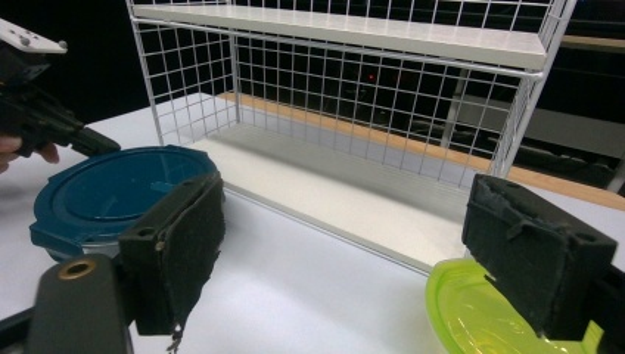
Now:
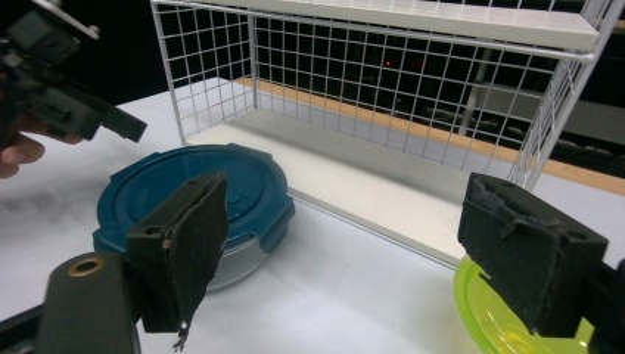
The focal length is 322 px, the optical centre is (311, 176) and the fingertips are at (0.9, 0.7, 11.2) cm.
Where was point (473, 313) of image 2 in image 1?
[444, 319]
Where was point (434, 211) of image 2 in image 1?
[412, 221]
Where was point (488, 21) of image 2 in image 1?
[453, 41]
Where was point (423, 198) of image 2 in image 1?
[401, 208]
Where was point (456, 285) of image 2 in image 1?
[427, 292]
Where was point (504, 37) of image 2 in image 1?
[469, 57]
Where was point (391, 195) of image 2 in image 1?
[369, 206]
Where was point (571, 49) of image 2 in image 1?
[527, 68]
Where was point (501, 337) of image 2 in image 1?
[471, 341]
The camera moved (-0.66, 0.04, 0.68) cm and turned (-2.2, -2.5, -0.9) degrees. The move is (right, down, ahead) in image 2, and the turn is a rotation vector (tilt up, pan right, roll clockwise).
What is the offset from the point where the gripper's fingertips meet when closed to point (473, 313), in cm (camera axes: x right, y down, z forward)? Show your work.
Same point in image 1: (444, 319)
Lens distortion: small
With the camera's turn undone = (444, 319) rotated by (2.2, 2.5, 0.9) degrees = (456, 309)
Parallax in x = 456 - 473 = -17 px
Pixels from centre = 456 - 311 = 145 px
Depth = (focal length · move right - pixels from centre · move ahead) / parallax = (322 · (-0.66) - 145 · 0.68) / (-17) = (-212.52 - 98.6) / (-17) = -311.12 / (-17) = 18.3 cm
Right of the camera ≈ 9.3 cm
Down from the camera ≈ 7.9 cm
Offset = (right, down, depth) - fingertips = (9.3, 7.9, 18.3) - (0.9, 0.7, 11.2) = (8.4, 7.2, 7.1) cm
Would the fingertips close on that exact spot? no
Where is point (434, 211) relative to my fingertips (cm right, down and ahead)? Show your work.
Same point in image 1: (412, 221)
Lens distortion: small
With the camera's turn undone = (412, 221) rotated by (2.2, 2.5, 0.9) degrees = (427, 211)
Parallax in x = 427 - 434 = -7 px, too small to triangulate
Depth by eye ≈ 33.2 cm
Right of the camera = (x - centre x) · depth / focal length = (434 - 311) · 33.2 / 322 = 12.7 cm
Down from the camera = (y - centre y) · depth / focal length = (211 - 176) · 33.2 / 322 = 3.6 cm
Offset = (right, down, depth) - fingertips = (12.7, 3.6, 33.2) - (0.9, 0.7, 11.2) = (11.8, 2.9, 22.0) cm
Would the fingertips close on that exact spot? no
